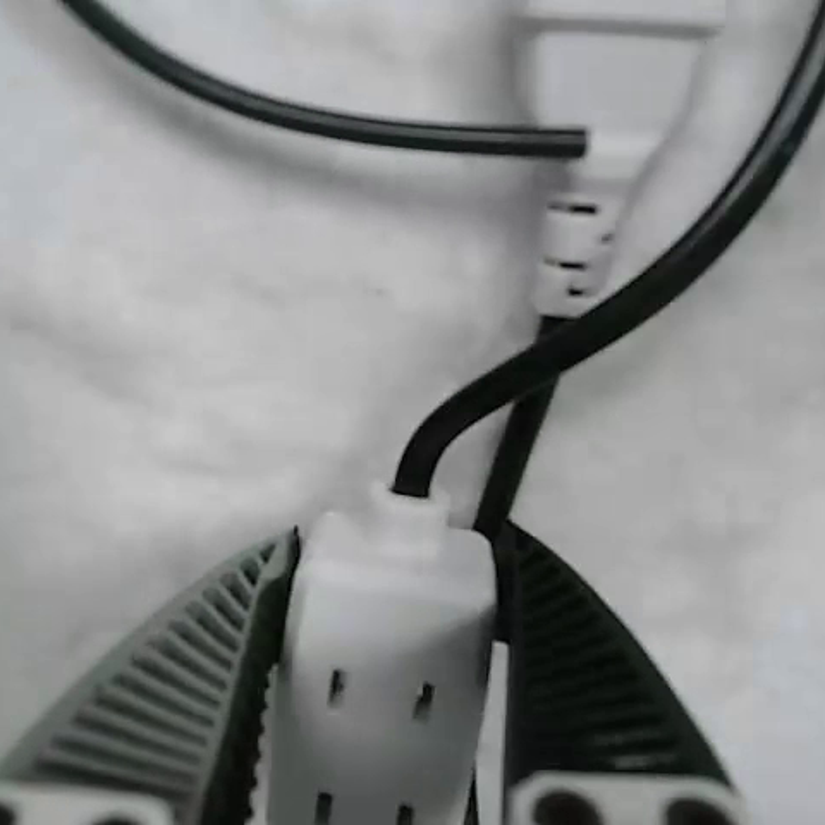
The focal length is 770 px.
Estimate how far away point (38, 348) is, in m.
0.121
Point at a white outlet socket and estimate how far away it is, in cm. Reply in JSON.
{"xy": [382, 664], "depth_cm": 10.0}
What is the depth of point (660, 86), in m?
0.097
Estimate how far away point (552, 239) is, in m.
0.107
